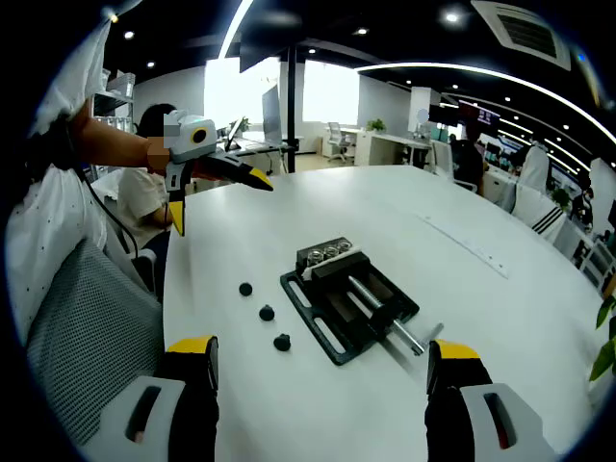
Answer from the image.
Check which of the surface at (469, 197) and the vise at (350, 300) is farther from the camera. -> the surface at (469, 197)
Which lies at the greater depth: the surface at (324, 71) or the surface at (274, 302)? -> the surface at (324, 71)
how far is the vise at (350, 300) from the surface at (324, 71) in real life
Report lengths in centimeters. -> 543.2 centimeters
